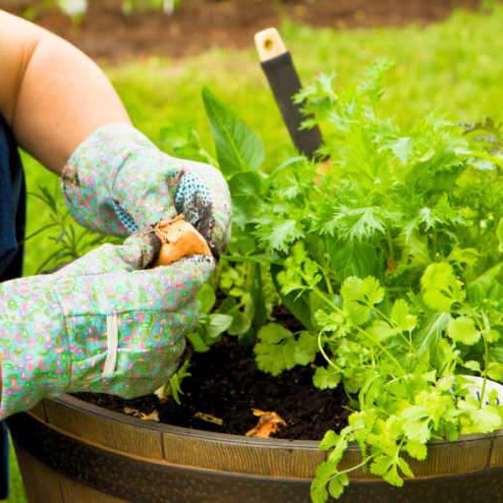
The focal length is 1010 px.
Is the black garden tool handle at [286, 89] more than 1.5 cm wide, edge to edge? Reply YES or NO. YES.
